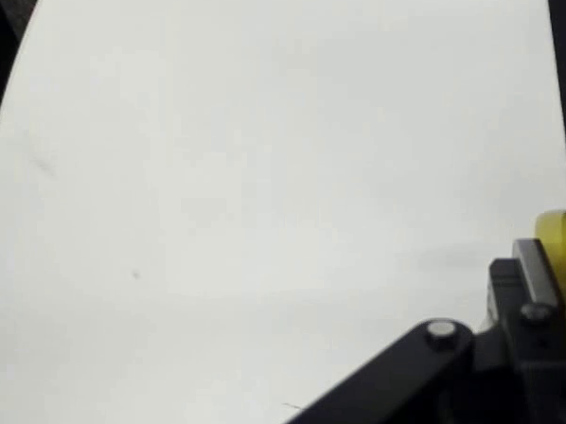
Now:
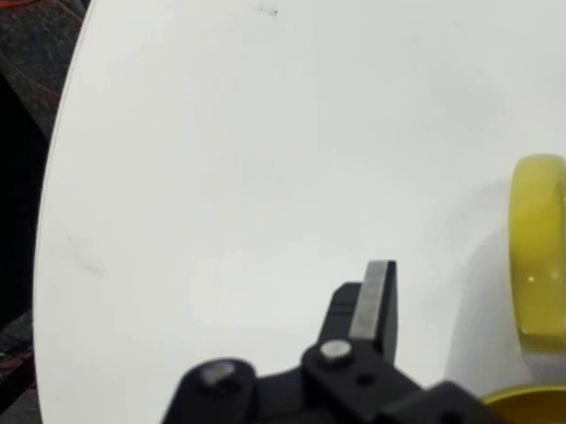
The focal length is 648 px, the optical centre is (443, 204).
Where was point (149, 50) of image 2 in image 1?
out of view
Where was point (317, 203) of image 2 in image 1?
[254, 137]
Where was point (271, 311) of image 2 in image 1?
[200, 230]
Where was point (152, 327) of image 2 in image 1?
[90, 229]
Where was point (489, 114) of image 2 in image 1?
[414, 80]
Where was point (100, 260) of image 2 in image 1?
[51, 159]
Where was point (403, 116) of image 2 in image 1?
[340, 70]
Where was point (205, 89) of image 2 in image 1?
[169, 16]
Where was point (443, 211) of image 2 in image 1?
[364, 161]
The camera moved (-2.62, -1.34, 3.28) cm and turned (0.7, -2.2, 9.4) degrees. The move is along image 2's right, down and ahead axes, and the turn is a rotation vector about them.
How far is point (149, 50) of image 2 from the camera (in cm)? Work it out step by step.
In image 1: out of view, so can't triangulate
Depth ≈ 24.3 cm
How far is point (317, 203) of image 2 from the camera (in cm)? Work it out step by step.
In image 1: (254, 137)
Lens distortion: small
Corrected for the turn = (254, 137) rotated by (-0.7, 2.2, -9.4) degrees = (273, 175)
Shift in x = 273 - 317 = -44 px
Pixels from centre = 273 - 443 = -170 px
Depth = (focal length · move right - pixels from centre · move ahead) / shift = (648 · (-2.62) - (-170) · 3.28) / (-44) = (-1697.76 - (-557.6)) / (-44) = -1140.16 / (-44) = 25.9 cm
